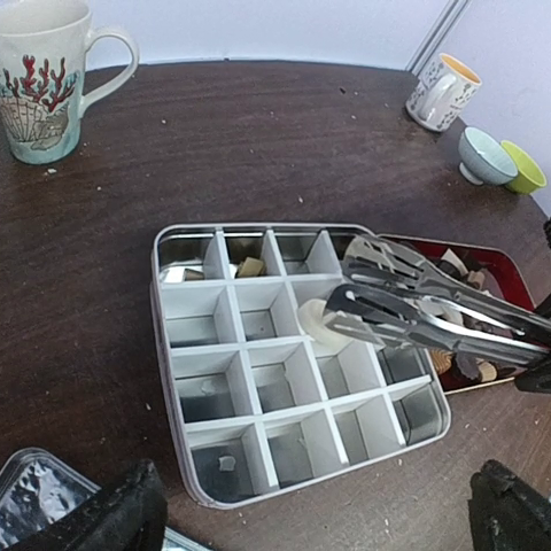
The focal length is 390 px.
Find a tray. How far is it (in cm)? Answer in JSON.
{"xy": [300, 408], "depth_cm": 22.4}
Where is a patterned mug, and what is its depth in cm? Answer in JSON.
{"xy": [448, 85], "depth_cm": 52.9}
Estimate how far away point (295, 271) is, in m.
0.329
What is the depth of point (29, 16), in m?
0.213
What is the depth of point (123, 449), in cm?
21.4
